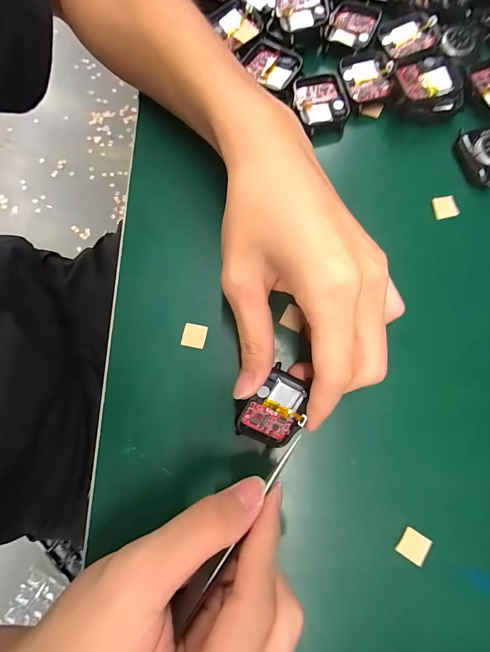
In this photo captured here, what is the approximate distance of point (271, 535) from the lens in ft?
0.438

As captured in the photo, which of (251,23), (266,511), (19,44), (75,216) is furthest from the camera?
(75,216)

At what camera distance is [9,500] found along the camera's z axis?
0.973 feet

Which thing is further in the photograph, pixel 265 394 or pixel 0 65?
pixel 0 65

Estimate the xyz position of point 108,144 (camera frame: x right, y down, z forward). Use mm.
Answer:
(-515, -686, 1096)

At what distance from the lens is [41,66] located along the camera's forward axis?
0.222 metres

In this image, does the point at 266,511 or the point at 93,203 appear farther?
the point at 93,203

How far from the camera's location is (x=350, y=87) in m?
0.218

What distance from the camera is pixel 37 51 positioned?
8.40 inches

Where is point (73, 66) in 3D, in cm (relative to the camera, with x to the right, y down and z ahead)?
(-68.7, -104.4, 116.8)

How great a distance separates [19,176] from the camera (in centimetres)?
106.1

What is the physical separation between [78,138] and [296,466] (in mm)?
1380

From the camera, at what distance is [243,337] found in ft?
0.521

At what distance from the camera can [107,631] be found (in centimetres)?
10.8

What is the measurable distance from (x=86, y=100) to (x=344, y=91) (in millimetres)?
1331

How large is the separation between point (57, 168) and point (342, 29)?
119.0 centimetres

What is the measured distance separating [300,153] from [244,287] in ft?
0.248

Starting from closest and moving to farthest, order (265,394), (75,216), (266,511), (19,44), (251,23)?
1. (266,511)
2. (265,394)
3. (19,44)
4. (251,23)
5. (75,216)

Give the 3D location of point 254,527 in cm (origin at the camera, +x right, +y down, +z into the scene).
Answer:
(0.4, 9.4, 13.5)

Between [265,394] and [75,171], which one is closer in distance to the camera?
[265,394]

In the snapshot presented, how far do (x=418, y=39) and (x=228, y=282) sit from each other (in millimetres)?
249

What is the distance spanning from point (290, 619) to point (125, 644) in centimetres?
6.5

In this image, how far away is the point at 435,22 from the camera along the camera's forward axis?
21.4cm
